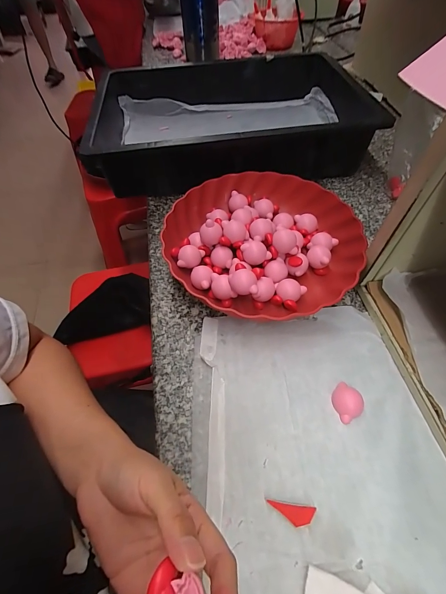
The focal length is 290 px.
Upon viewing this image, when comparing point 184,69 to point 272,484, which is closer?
point 272,484

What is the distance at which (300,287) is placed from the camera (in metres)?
0.34

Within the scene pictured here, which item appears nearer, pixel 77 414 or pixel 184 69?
pixel 77 414

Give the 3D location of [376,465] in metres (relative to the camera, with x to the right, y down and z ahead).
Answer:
(0.134, 0.148, 0.253)

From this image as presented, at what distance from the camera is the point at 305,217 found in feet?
1.31

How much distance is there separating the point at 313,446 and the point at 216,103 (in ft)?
2.24

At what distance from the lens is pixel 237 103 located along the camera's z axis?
63.6 centimetres

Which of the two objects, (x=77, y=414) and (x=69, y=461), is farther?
(x=77, y=414)

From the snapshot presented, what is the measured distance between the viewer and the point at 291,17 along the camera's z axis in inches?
32.78

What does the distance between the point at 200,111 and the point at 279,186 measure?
0.36 meters

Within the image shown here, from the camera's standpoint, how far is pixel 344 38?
3.175 feet

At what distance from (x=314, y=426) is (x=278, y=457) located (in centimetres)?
4.5

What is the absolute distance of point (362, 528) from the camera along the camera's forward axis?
0.23 m

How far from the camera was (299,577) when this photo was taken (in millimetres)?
212

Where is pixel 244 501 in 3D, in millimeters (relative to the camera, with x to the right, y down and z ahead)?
(17, 169, 238)

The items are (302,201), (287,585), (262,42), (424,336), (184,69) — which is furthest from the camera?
(262,42)

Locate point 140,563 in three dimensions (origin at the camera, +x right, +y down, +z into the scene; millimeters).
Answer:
(-52, 168, 181)

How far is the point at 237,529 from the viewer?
0.23m

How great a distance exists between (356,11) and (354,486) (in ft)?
4.32

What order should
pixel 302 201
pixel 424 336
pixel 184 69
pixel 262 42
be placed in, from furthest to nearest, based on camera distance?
pixel 262 42 > pixel 184 69 > pixel 302 201 > pixel 424 336

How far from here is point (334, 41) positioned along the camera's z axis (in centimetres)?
95.8

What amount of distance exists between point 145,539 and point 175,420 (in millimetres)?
100

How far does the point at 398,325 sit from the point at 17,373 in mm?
387
